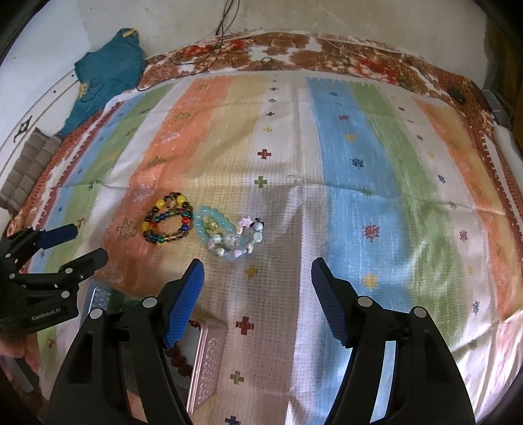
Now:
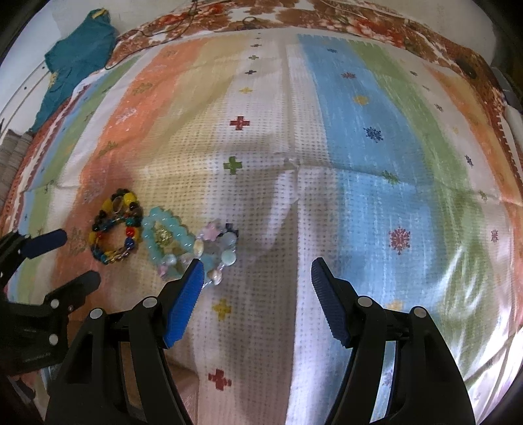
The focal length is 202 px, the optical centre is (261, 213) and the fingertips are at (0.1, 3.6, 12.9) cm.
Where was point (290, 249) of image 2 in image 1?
[296, 233]
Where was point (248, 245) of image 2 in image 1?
[270, 231]
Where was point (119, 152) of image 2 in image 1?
[169, 165]
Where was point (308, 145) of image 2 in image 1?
[310, 171]
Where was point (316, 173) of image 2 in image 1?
[314, 188]
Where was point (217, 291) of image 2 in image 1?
[248, 260]
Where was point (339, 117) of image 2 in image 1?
[333, 151]
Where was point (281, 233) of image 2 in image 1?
[291, 224]
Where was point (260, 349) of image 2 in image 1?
[276, 296]
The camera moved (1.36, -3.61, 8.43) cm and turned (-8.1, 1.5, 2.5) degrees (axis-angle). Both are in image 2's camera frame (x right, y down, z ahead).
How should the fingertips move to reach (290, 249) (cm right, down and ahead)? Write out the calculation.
In image 1: (296, 233)
Lens distortion: small
Without the rotation = (296, 233) rotated by (8.1, -1.5, -2.5) degrees = (291, 203)
Shift in y = 203 - 249 = -46 px
Pixels from centre = 203 - 213 = -10 px
Depth = (focal length × move down - pixels from centre × move ahead) / shift = (202 × (-3.61) - (-10) × 8.43) / (-46) = (-729.22 - (-84.3)) / (-46) = -644.92 / (-46) = 14.0 cm
Right of the camera = (x - centre x) × depth / focal length = (290 - 261) × 14.0 / 202 = 2.0 cm
Down from the camera = (y - centre y) × depth / focal length = (249 - 213) × 14.0 / 202 = 2.5 cm
Offset = (right, down, depth) - fingertips = (2.0, 2.5, 14.0) - (0.1, 3.6, 12.9) = (1.9, -1.1, 1.1) cm
Between the fingers? maybe
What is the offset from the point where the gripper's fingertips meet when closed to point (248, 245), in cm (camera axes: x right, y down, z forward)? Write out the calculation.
In image 1: (270, 231)
Lens distortion: small
Without the rotation = (270, 231) rotated by (8.1, -1.5, -2.5) degrees = (265, 202)
Shift in y = 202 - 245 = -43 px
Pixels from centre = 202 - 213 = -11 px
Depth = (focal length × move down - pixels from centre × move ahead) / shift = (202 × (-3.61) - (-11) × 8.43) / (-43) = (-729.22 - (-92.73)) / (-43) = -636.49 / (-43) = 14.8 cm
Right of the camera = (x - centre x) × depth / focal length = (248 - 261) × 14.8 / 202 = -1.0 cm
Down from the camera = (y - centre y) × depth / focal length = (245 - 213) × 14.8 / 202 = 2.3 cm
Offset = (right, down, depth) - fingertips = (-1.0, 2.3, 14.8) - (0.1, 3.6, 12.9) = (-1.1, -1.3, 1.9) cm
Between the fingers? no
